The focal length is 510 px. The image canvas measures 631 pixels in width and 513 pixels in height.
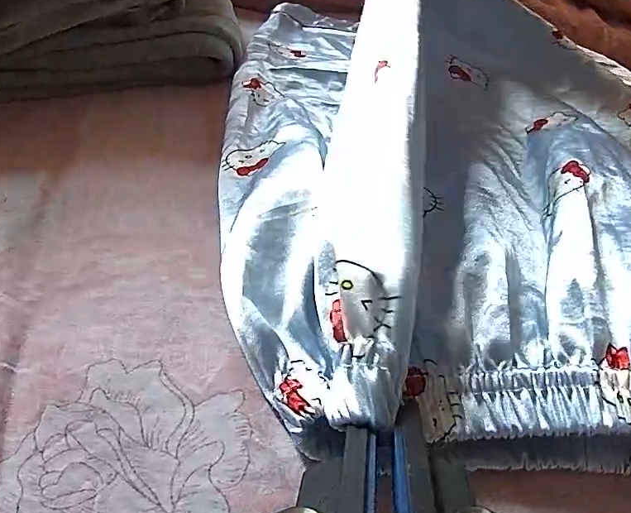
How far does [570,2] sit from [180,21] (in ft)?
1.576

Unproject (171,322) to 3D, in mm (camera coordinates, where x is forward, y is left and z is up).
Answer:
(162, 48, -21)

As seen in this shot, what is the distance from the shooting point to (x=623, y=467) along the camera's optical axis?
0.407 ft

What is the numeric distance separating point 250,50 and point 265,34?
3.1 centimetres

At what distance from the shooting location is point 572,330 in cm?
13.7

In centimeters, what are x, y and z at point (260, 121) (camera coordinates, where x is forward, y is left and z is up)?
(24.8, 2.9, 6.8)

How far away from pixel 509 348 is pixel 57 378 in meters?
0.137

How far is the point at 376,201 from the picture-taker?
0.466 ft

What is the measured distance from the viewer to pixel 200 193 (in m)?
0.221

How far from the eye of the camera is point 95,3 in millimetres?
270

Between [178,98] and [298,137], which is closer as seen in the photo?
[298,137]

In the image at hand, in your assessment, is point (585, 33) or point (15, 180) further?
point (585, 33)

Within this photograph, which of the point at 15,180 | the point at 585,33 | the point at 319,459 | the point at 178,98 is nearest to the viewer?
the point at 319,459

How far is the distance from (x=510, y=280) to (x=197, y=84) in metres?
0.249

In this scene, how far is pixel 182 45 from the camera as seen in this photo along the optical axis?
30.2 centimetres

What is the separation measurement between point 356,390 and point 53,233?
0.149 meters

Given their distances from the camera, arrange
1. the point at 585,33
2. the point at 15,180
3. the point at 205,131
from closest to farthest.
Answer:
1. the point at 15,180
2. the point at 205,131
3. the point at 585,33

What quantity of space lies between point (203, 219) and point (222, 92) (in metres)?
0.138

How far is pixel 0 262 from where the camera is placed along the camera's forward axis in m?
0.176

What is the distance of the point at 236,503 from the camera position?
0.116 m

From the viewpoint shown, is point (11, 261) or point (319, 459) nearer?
point (319, 459)

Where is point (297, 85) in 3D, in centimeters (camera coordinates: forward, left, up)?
(29.7, 1.3, 10.4)

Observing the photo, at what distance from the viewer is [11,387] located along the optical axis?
0.136 m
